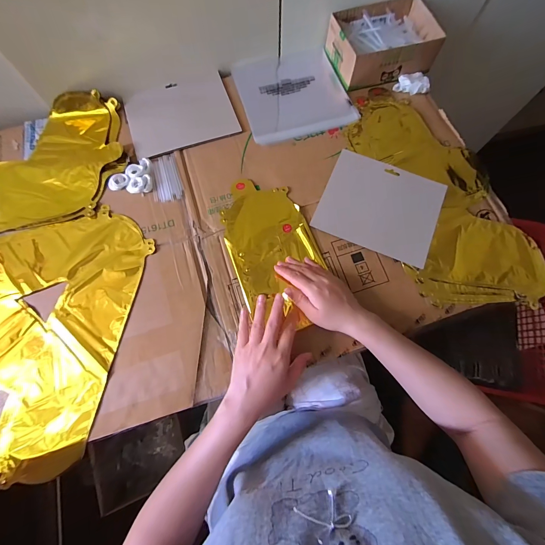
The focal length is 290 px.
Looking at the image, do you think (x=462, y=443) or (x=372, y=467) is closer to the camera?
(x=372, y=467)

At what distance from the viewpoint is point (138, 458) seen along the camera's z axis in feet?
2.80

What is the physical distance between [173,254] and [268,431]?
0.34 meters

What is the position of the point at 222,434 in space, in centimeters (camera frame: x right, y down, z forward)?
(-5.9, 19.5, 35.3)

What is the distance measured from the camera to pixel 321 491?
27.3cm

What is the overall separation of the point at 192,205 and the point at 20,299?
0.968 feet

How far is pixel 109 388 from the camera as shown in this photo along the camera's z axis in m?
0.41

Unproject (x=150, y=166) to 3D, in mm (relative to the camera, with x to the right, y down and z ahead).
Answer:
(-214, -189, 501)

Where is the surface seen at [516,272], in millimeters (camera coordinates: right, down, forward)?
(398, -1, 458)

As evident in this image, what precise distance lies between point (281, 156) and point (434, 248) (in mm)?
306

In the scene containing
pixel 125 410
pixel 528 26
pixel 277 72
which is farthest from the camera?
pixel 528 26

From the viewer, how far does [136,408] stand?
41.0 centimetres

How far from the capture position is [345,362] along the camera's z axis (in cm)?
55.6

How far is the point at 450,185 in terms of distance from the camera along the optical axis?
493 millimetres

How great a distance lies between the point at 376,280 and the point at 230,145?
0.35 meters

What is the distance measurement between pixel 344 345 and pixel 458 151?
1.370 feet

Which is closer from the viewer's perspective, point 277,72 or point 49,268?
point 49,268

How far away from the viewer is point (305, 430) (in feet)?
1.44

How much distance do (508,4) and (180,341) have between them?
144.8 cm

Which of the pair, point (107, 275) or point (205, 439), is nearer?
point (205, 439)

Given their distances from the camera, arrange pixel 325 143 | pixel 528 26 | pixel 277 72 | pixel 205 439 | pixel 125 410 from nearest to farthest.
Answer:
pixel 205 439 → pixel 125 410 → pixel 325 143 → pixel 277 72 → pixel 528 26

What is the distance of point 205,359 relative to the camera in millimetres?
425

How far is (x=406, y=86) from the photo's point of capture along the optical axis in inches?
21.66
